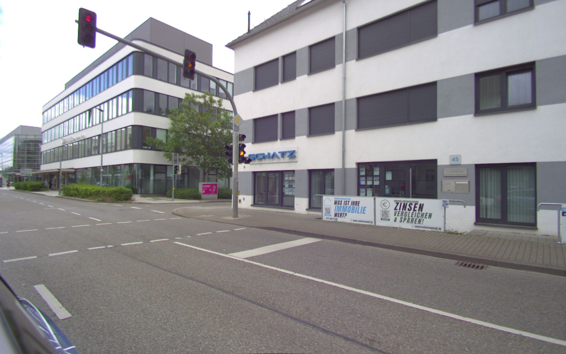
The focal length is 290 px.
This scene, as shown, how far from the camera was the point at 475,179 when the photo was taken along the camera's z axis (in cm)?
894

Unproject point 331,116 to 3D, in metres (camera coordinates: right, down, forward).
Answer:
(2.28, -2.46, 12.61)

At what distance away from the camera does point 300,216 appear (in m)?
13.3

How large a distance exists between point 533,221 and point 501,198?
915 mm

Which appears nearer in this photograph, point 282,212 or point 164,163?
point 282,212

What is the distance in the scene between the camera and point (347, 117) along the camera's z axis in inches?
469

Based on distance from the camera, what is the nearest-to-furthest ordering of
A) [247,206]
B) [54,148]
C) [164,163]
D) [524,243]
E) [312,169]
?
[524,243]
[312,169]
[247,206]
[164,163]
[54,148]

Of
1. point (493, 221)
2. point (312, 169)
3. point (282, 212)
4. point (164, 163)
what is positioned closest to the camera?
point (493, 221)

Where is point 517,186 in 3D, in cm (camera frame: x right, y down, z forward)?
(686, 30, 846)

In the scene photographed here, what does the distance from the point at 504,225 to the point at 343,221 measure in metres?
4.66

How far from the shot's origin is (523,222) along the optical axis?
8.37m

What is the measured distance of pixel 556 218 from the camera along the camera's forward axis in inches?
304

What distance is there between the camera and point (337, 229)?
32.6 feet

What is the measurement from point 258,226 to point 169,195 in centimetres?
2264

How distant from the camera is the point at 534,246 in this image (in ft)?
23.4

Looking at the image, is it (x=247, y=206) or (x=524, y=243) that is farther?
(x=247, y=206)

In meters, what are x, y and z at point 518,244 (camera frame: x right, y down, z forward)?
(6.03, 1.67, 7.38)

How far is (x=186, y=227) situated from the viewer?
11201 millimetres

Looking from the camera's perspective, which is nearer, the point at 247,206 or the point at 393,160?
the point at 393,160

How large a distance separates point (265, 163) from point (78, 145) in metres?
38.3

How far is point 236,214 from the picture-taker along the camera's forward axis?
15.3 meters

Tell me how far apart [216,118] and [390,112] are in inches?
993

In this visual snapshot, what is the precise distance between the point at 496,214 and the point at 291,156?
7.89 m
